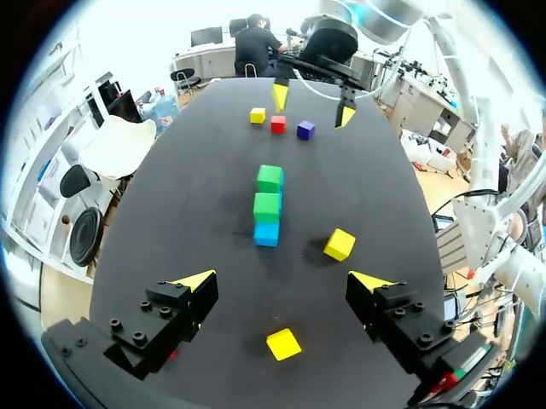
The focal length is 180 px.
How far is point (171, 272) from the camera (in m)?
0.222
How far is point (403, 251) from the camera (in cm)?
25.5
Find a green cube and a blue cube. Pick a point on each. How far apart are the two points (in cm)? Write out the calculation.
Green cube: at (266, 212), depth ≈ 21.7 cm
Blue cube: at (266, 232), depth ≈ 23.5 cm
Offset in the image plane ≈ 2.6 cm
Depth offset = 23.5 − 21.7 = 1.8 cm
Total distance = √(offset in the image plane² + depth offset²) = √(2.6² + 1.8²) = 3.2 cm
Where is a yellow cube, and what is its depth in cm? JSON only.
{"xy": [283, 344], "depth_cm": 16.2}
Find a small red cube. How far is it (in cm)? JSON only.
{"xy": [277, 121], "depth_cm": 36.6}
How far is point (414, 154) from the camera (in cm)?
145.5
